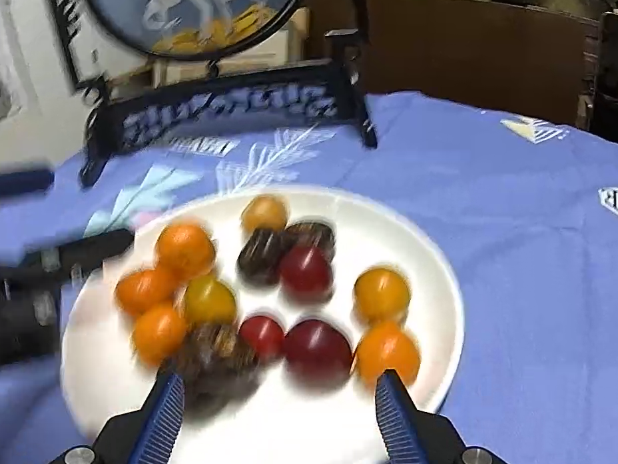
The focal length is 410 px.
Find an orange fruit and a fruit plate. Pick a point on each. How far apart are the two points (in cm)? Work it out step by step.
Orange fruit: pixel (387, 348), depth ≈ 20.6 cm
Fruit plate: pixel (291, 444), depth ≈ 20.3 cm
Difference in the image plane ≈ 7.1 cm
Depth difference = 20.6 − 20.3 = 0.3 cm
Distance = √(difference in the image plane² + depth difference²) = √(7.1² + 0.3²) = 7.1 cm
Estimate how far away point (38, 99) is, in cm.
114.6
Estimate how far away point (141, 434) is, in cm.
8.6
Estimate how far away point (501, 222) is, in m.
0.325
